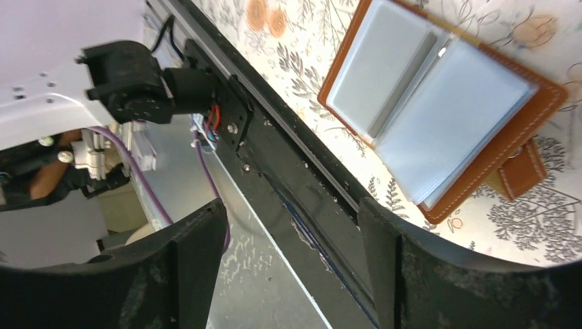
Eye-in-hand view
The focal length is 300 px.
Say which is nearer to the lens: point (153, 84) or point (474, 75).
point (474, 75)
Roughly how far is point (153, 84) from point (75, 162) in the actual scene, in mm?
1138
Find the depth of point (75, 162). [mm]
1199
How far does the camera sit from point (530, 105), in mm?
149
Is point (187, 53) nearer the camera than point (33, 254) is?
yep
